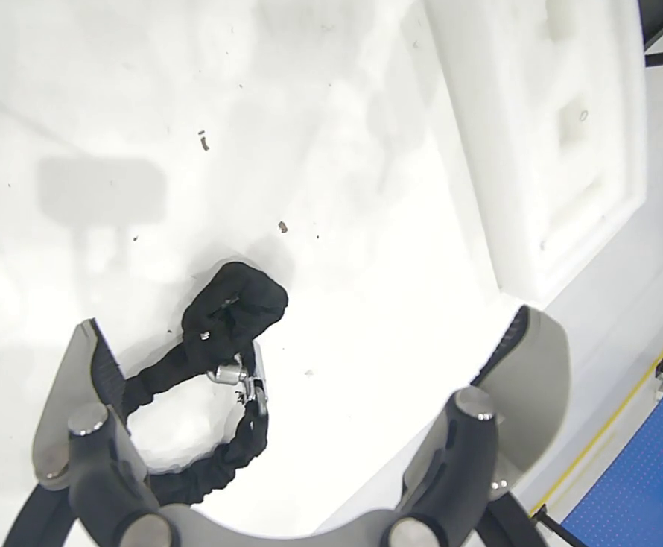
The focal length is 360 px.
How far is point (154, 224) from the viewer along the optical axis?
226 mm

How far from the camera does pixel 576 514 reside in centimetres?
208.7

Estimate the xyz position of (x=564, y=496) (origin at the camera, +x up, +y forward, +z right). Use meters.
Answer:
(-1.400, 2.193, 1.473)

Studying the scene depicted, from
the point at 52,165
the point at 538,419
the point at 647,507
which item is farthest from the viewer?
the point at 647,507

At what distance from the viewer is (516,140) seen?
0.322m

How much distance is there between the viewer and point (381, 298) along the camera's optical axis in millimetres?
344

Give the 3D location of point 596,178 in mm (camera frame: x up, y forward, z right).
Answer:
(102, 408, 287)

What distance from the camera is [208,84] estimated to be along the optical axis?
222 mm

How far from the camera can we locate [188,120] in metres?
0.221

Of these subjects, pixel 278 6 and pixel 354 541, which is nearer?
pixel 354 541

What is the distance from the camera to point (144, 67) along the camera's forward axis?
0.665 feet

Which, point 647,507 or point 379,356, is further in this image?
point 647,507

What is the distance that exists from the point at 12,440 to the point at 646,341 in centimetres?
322.0

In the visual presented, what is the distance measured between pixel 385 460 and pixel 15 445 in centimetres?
36.0

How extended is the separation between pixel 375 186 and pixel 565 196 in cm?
21.9

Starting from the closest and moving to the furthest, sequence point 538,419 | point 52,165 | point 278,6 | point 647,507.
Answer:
point 538,419
point 52,165
point 278,6
point 647,507

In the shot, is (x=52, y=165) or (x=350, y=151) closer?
(x=52, y=165)

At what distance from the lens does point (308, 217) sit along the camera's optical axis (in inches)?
11.09

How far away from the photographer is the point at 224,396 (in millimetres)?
286

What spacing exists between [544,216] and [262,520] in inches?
16.52

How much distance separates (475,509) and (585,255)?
1.489ft

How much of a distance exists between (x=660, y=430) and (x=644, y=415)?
0.149 m

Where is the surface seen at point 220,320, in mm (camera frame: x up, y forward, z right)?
(-33, 249, -78)
